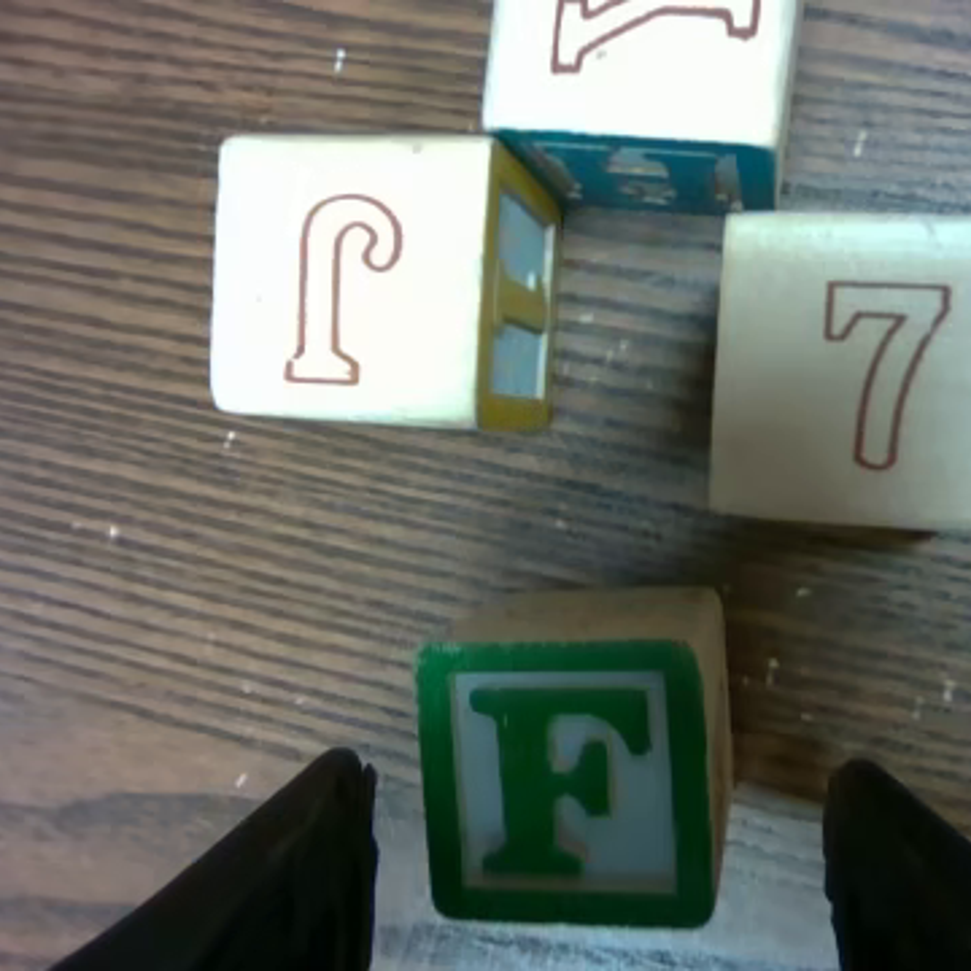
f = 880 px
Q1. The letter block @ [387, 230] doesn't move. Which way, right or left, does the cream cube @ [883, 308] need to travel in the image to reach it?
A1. Left.

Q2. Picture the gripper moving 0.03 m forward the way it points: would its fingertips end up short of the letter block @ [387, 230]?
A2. No.

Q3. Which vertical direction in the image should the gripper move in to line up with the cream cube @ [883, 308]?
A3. Up.

